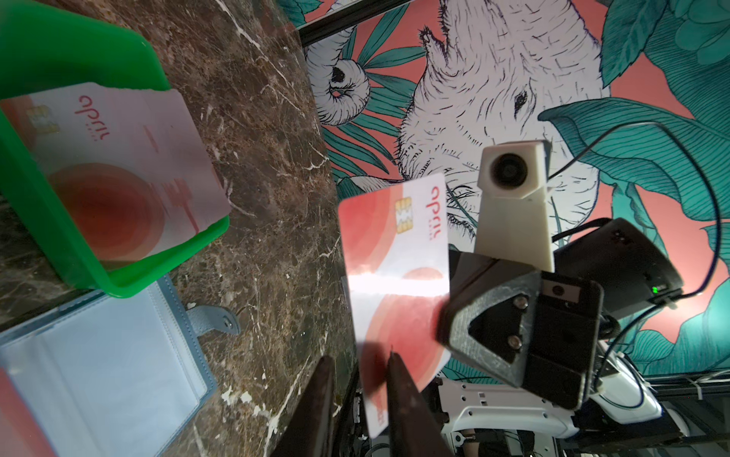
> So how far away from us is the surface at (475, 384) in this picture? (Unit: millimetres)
399
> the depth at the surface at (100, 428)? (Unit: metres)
0.133
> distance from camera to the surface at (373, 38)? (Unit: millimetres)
647
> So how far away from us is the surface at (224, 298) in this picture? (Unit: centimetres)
23.5
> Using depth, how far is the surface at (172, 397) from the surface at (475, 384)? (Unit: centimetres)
40.5
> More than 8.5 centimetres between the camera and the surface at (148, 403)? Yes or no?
Yes.
